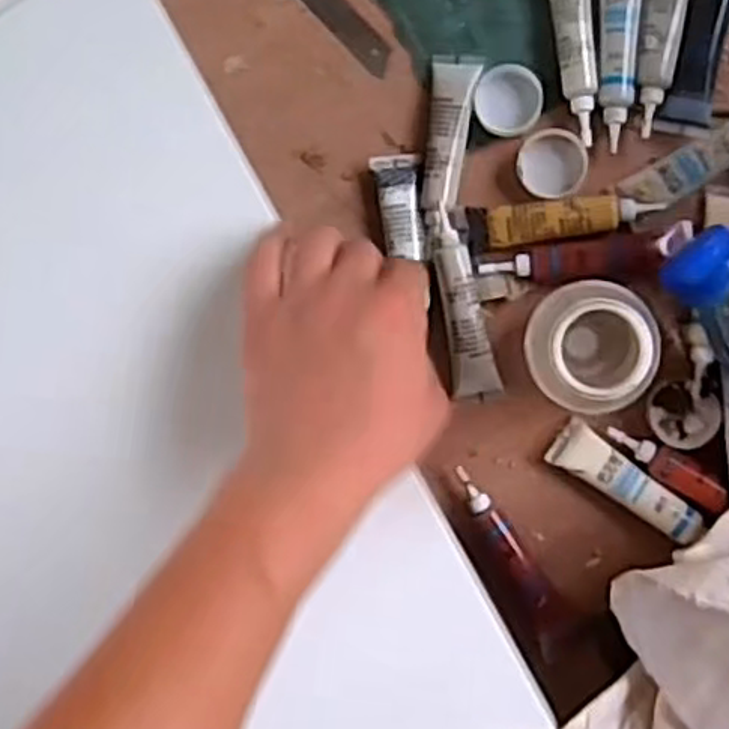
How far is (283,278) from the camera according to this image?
0.418 meters

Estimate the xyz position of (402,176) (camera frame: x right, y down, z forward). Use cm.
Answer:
(2.0, -10.1, 51.0)

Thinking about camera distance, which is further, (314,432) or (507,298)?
(507,298)

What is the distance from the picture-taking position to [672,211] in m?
0.494

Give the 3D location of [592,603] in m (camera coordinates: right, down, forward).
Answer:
(0.119, 0.124, 0.505)

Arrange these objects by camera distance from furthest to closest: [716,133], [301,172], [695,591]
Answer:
1. [301,172]
2. [716,133]
3. [695,591]

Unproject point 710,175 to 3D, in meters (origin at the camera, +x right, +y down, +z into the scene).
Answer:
(0.177, -0.097, 0.481)

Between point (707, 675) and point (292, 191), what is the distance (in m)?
0.316

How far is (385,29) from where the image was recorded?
1.686 feet

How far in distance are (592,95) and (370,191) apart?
4.99 inches

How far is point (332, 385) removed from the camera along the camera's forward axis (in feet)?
1.232

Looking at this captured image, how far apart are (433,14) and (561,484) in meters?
0.262

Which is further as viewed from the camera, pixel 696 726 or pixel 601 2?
pixel 601 2

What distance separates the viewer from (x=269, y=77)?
20.63 inches

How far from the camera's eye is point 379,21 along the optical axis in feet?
1.690

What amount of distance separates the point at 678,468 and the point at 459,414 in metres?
0.116

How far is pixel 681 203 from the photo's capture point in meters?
0.494

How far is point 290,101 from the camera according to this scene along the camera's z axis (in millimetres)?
523

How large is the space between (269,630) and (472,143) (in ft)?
0.918

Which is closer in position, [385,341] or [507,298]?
[385,341]

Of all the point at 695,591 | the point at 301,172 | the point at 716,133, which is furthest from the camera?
the point at 301,172

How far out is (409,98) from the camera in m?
0.512

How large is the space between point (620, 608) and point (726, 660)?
0.173ft
